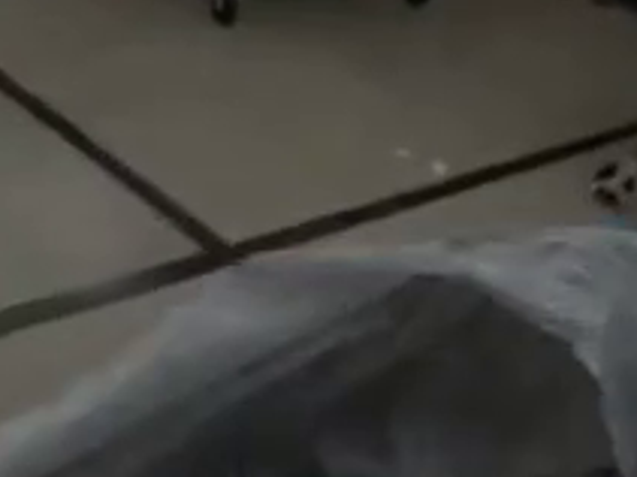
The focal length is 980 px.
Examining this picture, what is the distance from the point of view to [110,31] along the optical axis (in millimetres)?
3261

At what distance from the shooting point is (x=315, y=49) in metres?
3.55

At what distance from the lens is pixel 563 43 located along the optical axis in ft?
14.10

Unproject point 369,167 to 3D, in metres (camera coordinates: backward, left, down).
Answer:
(-2.824, -0.145, -0.200)

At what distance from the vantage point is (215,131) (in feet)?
9.14

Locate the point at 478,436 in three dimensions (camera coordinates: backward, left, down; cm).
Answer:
(-8.5, -1.4, 1.7)

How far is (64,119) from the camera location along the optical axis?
2644mm

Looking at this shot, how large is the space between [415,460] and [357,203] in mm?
2533

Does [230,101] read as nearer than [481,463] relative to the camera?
No

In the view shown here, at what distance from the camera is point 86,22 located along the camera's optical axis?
3.29 meters

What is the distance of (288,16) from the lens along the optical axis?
12.410 ft

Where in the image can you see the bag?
(602, 378)

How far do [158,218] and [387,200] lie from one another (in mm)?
673

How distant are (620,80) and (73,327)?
113.20 inches

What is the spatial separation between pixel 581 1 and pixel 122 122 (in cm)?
314.9

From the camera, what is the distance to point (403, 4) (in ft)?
14.02
